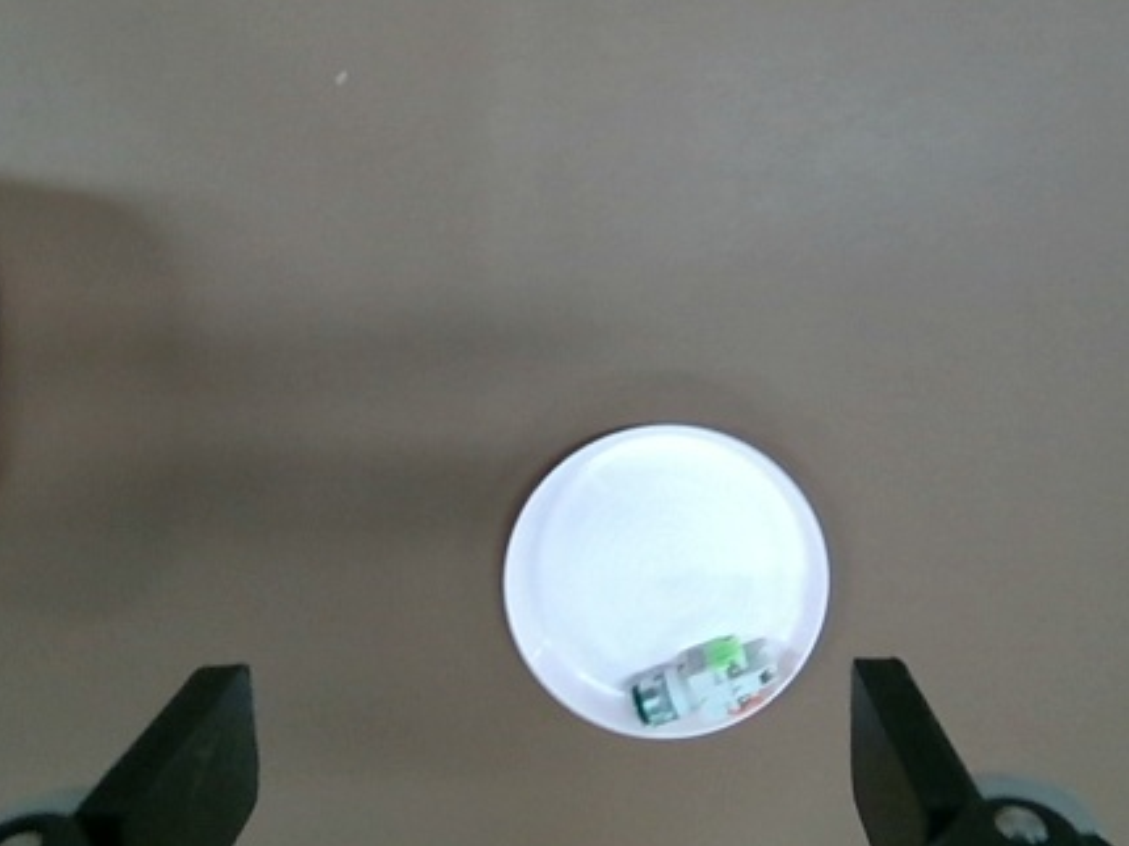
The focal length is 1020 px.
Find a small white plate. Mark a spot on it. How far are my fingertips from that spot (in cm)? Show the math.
Where the fingertips would meet: pixel (553, 681), depth ≈ 16.4 cm
Small white plate: pixel (662, 542), depth ≈ 59.1 cm
Ahead = object depth - fingertip depth = 59.1 - 16.4 = 42.7 cm
Right of the fingertips ≈ 3.6 cm
Down from the fingertips ≈ 7.4 cm
Total distance = √(ahead² + right² + down²) = √(42.7² + 3.6² + 7.4²) = 43.5 cm
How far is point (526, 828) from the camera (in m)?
0.610
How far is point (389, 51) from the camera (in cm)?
56.8
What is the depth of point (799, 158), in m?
0.573
